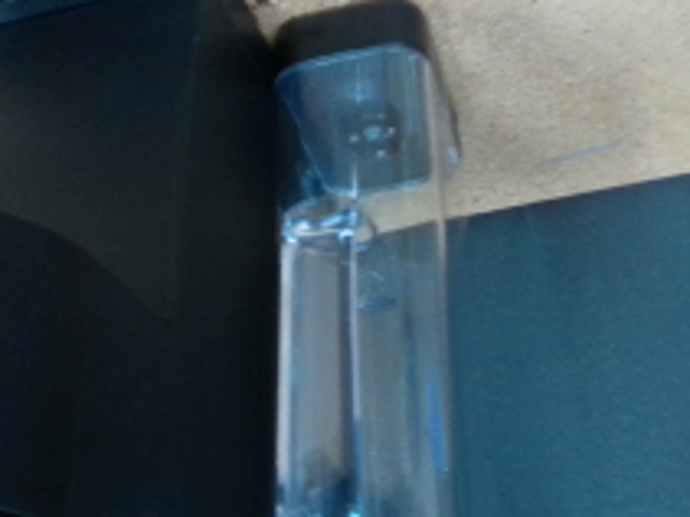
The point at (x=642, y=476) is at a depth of 55 centimetres.
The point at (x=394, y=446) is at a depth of 36 centimetres.
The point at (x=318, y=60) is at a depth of 46 centimetres.
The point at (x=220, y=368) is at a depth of 36 centimetres.
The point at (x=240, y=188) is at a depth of 41 centimetres.
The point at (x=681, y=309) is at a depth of 58 centimetres.
